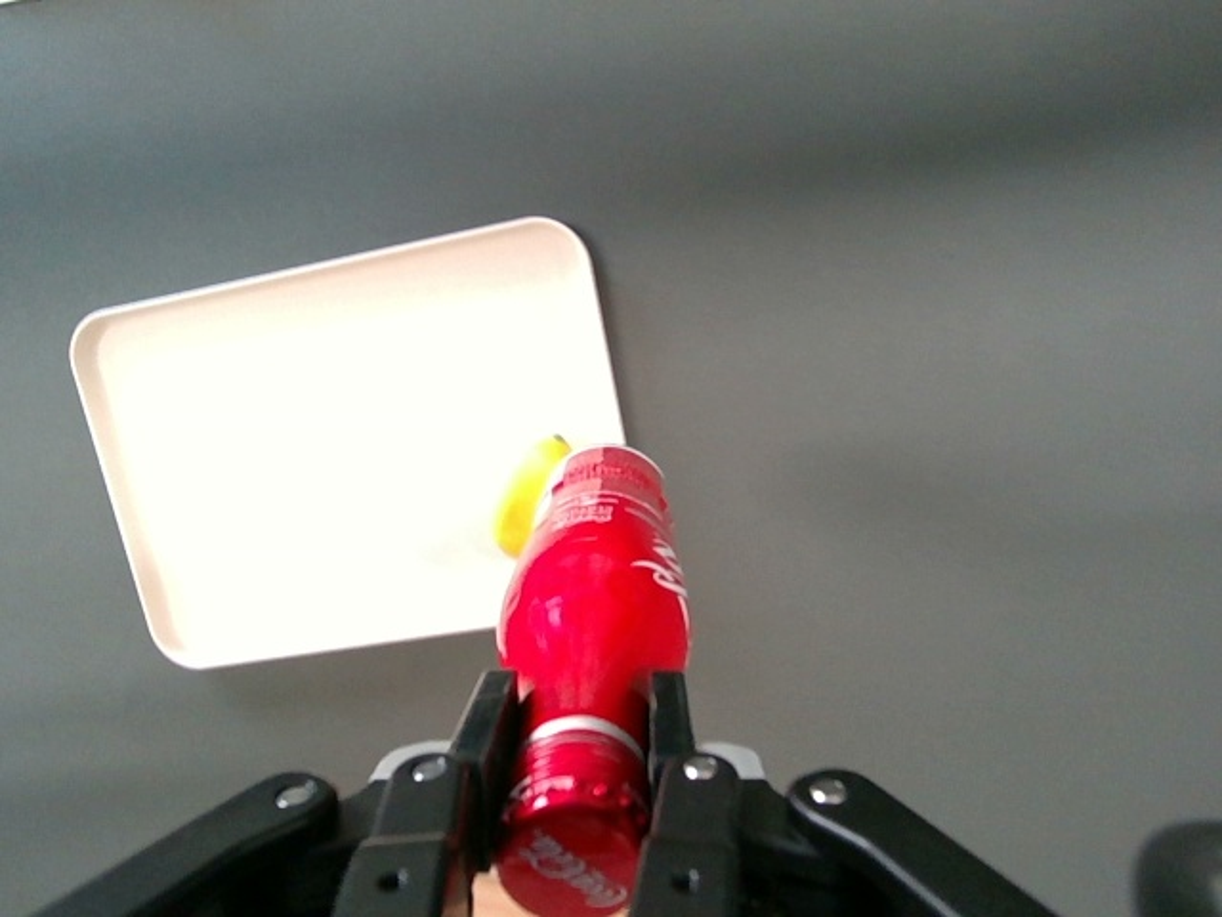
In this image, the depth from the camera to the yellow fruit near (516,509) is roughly 46.8 cm.
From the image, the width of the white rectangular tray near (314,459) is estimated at 26.1 cm.
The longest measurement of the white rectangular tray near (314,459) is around 36.6 cm.
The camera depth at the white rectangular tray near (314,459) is 50.5 cm.
